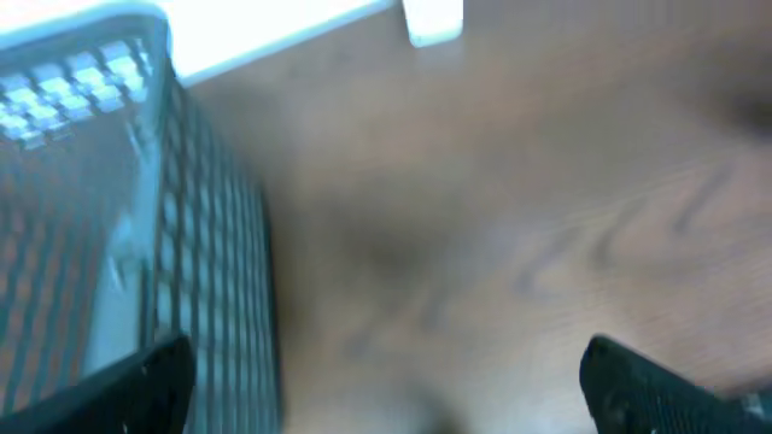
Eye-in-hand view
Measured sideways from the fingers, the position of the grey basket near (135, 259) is 14 centimetres left.
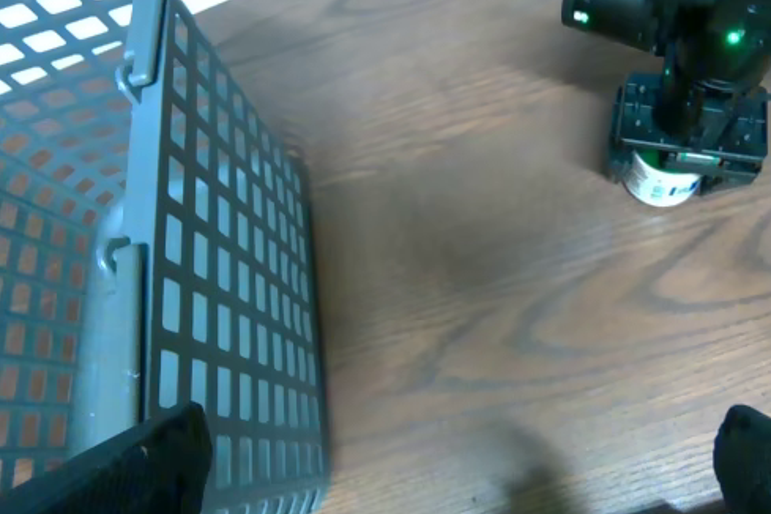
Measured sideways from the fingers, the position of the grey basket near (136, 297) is 13 centimetres left.
